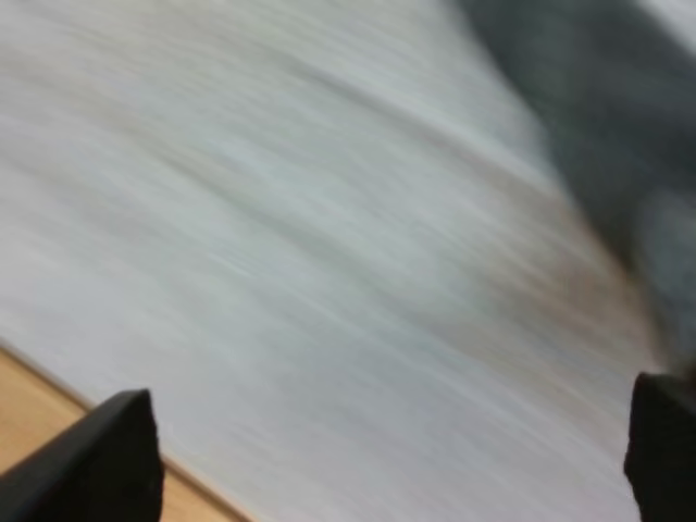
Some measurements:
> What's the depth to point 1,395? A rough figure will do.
Point 1,395 has a depth from the camera of 0.39 metres.
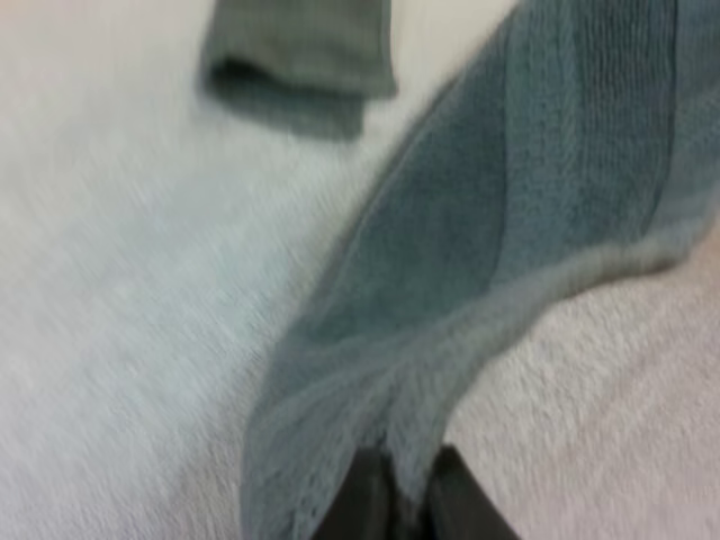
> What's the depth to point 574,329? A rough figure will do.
Point 574,329 has a depth from the camera of 0.45 metres.
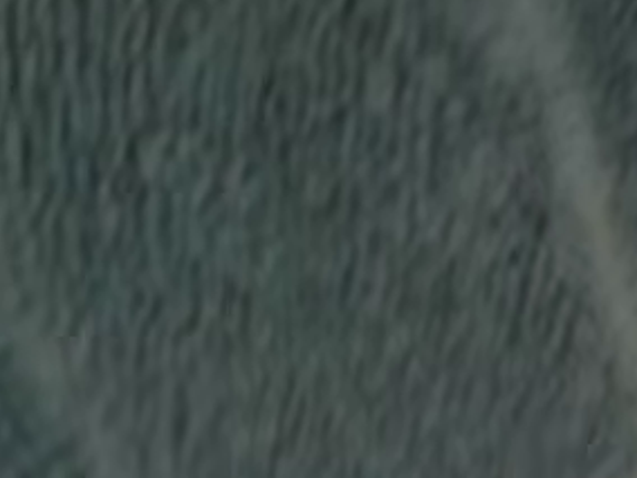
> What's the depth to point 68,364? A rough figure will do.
Point 68,364 has a depth from the camera of 0.09 metres.
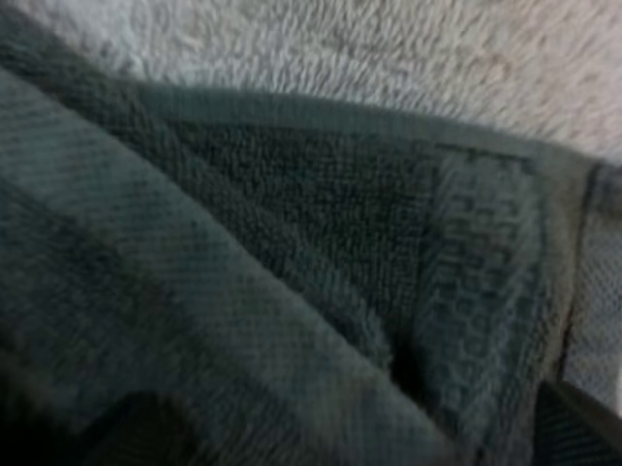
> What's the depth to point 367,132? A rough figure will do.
Point 367,132 has a depth from the camera of 0.13 metres.
